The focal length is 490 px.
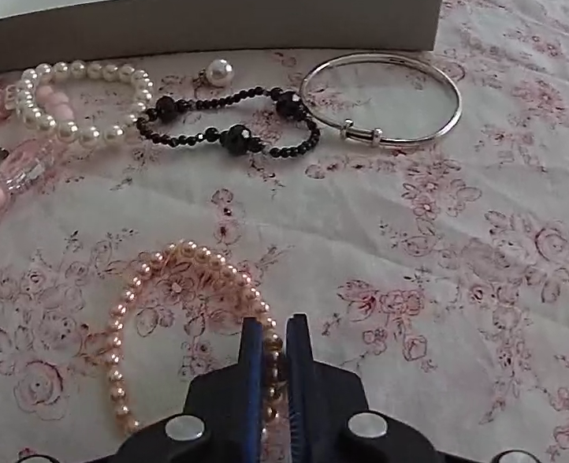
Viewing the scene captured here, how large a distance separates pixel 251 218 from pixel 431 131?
82mm

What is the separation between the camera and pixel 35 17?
204 millimetres

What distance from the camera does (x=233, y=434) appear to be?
8.0 cm

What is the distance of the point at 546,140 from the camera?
18.1 cm

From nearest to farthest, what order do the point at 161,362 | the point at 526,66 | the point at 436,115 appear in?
the point at 161,362, the point at 436,115, the point at 526,66

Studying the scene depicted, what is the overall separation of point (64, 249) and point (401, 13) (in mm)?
178

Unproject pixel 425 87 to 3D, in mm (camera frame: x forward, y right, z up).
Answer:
(206, 64, 64)

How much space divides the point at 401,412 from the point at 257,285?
0.180 feet

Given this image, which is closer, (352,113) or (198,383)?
(198,383)

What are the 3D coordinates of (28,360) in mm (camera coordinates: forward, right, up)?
(125, -74, -39)

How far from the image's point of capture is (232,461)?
0.242ft

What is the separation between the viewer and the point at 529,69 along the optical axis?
220 millimetres

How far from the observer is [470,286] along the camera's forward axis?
0.14 meters

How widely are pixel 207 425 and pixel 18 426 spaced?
7.0cm

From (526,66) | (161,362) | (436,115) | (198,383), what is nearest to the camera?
(198,383)

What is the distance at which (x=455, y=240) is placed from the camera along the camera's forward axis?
5.90 inches

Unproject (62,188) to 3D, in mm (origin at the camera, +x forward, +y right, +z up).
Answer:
(170, -84, 16)

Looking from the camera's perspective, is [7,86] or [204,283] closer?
[204,283]

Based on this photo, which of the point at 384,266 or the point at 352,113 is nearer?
the point at 384,266

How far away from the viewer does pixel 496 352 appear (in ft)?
0.41

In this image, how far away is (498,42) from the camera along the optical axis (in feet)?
0.77

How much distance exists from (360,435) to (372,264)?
0.07 m

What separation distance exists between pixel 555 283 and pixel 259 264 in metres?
0.09
